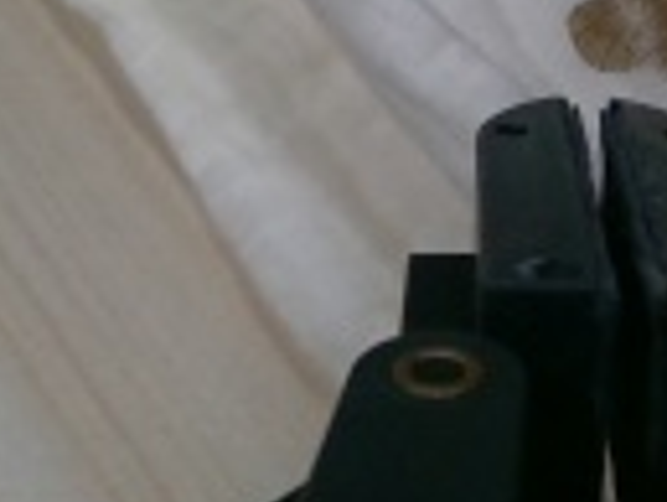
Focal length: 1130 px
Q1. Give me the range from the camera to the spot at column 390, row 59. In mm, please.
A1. Depth: 143 mm.

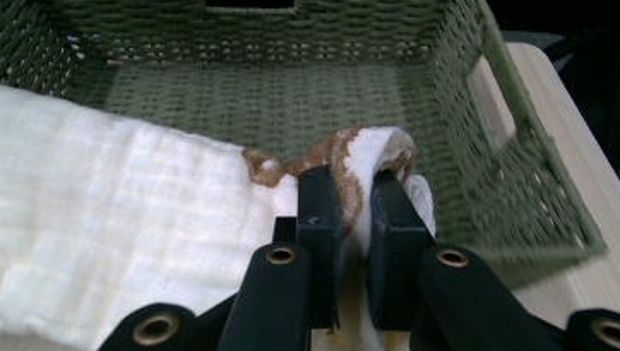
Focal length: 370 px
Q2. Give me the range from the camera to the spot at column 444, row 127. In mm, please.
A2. Depth: 364 mm.

